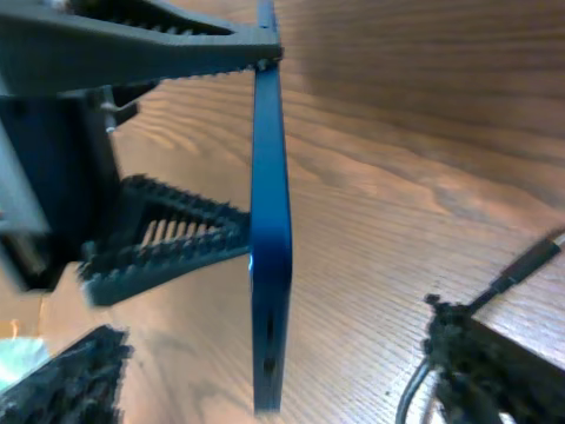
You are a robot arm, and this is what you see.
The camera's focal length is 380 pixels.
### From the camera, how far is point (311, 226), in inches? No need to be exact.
Approximately 10 in

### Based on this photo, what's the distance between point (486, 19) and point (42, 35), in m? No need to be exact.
Approximately 0.20 m

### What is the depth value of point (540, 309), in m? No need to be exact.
Approximately 0.17 m

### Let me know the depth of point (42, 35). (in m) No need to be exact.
Approximately 0.08 m

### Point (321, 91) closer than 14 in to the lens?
Yes

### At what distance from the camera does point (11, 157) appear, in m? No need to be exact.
Approximately 0.09 m

